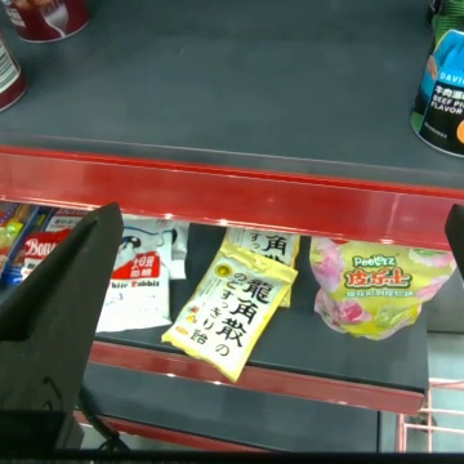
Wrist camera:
What is the length of the yellow sachet at its widest or tallest, whichever is longer? Answer in millimetres. Reply in plain English.
Best guess, 185mm.

Does the yellow sachet have a width larger than 90mm? True or false?
true

What is the direct line distance between the pale green pouch and the yellow sachet? Answer in millimetres. Reply in plain English.
That's roughly 225mm.

Of the pale green pouch and the yellow sachet, which is a longer way from the camera? Reply in plain English.
I think the yellow sachet.

